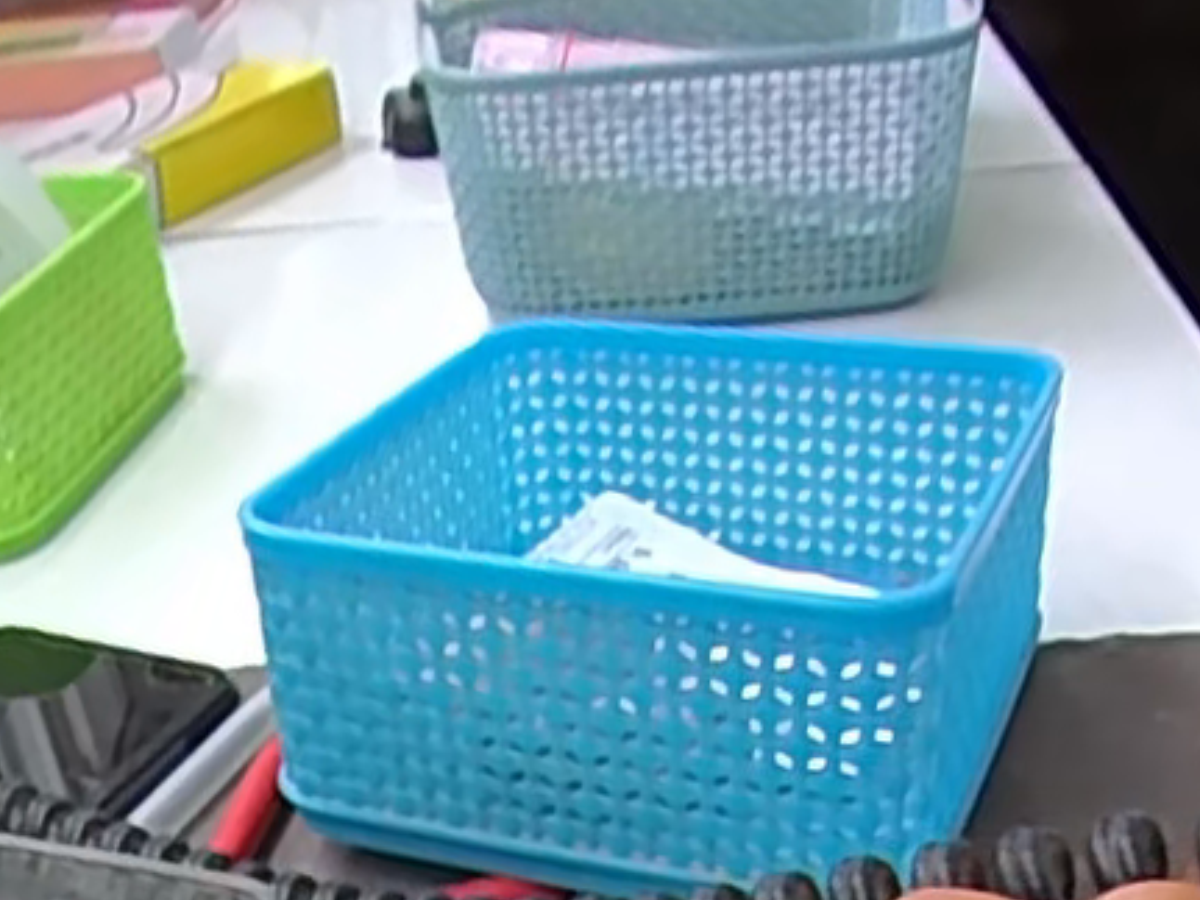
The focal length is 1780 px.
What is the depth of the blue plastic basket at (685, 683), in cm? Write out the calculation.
Opposite edges: (256, 606), (1042, 606)
Real size ≈ 15.7 cm
Size in the image = 1042 - 256 = 786 px
Distance from the camera = focal length · real size / size in the image = 1780 · 15.7 / 786 = 35.6 cm
